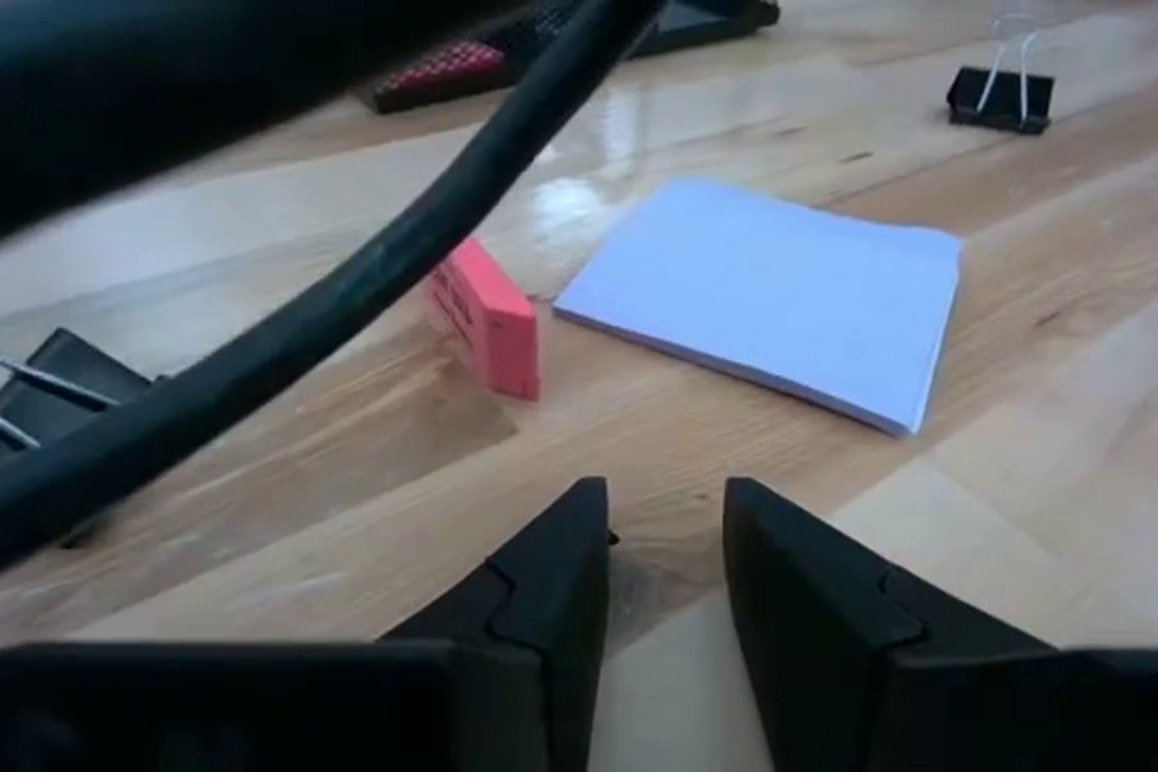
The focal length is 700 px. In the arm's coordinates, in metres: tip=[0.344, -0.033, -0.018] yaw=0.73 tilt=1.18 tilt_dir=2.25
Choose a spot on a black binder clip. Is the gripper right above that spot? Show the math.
Black binder clip: at (71, 382)
Going straight down, the gripper lands at: (671, 513)
Gap right in the image ≈ -0.091 m
Gap up in the image ≈ 0.008 m
Image right, in the arm's axes = (cos(yaw), sin(yaw)) = (cos(0.73), sin(0.73)) = (0.745, 0.667)
Image up, in the arm's axes = (-sin(yaw), cos(yaw)) = (-0.667, 0.745)
Move = gap right · image right + gap up · image up = -0.091 · (0.745, 0.667) + 0.008 · (-0.667, 0.745) = (-0.073, -0.055) m
Goal = tip + move = (0.344, -0.033) + (-0.073, -0.055) = (0.271, -0.088) m
Distance to move = √((-0.073)² + (-0.055)²) = 0.091 m
Lined up (within 0.02 m)? 0.091 ≥ 0.02, so no
